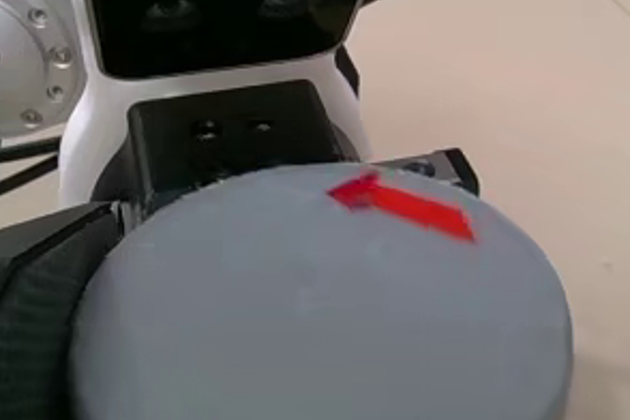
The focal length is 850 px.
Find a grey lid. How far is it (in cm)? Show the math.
Pixel: (324, 388)
Edge pixels: (76, 373), (571, 373)
Span in pixels = 571 - 76 = 495 px
Physical span ≈ 4.5 cm
Depth = focal length × physical span / span in pixels = 850 × 4.5 / 495 = 7.7 cm
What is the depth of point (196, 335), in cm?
7.8
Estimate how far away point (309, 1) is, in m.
0.14
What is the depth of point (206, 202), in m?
0.09
